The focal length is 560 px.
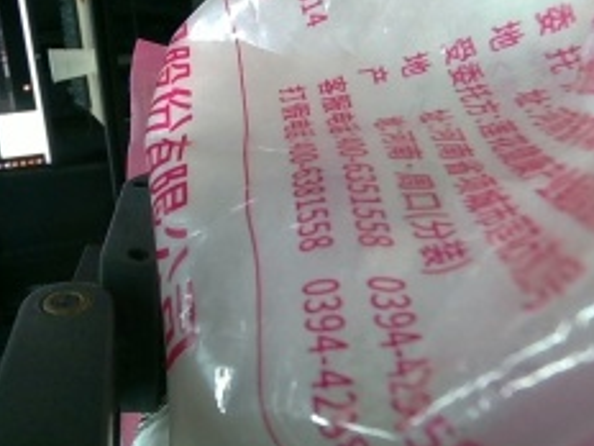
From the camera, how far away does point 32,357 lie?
63 mm

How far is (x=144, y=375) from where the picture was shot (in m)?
0.078

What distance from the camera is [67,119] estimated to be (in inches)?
80.37

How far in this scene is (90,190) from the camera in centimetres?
216.2

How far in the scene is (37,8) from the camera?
194.9cm

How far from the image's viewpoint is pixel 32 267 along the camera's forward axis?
2.180 meters
